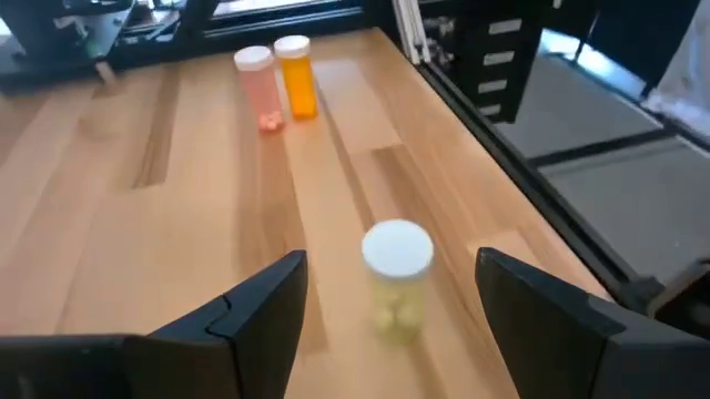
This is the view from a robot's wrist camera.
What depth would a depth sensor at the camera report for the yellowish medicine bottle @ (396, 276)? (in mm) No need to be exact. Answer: 123
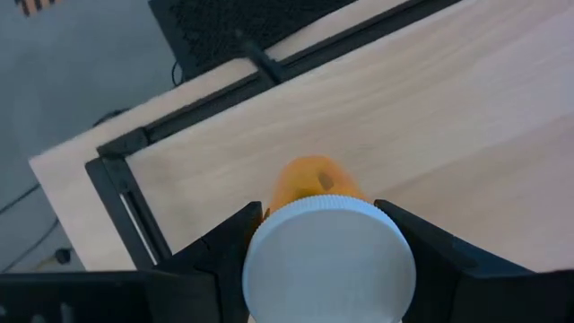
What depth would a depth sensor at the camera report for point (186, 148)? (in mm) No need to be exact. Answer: 194
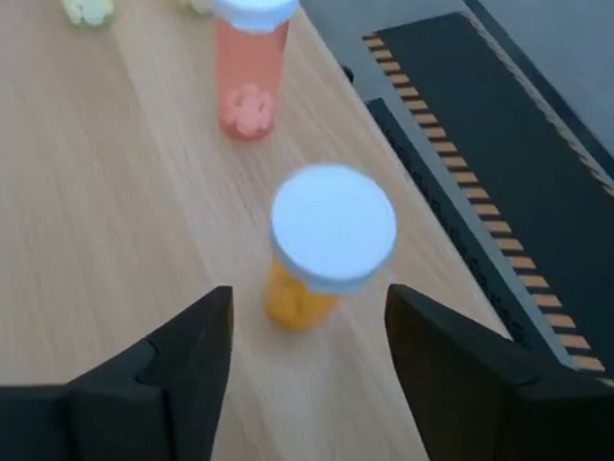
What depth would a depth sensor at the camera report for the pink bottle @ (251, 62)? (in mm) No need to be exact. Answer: 130
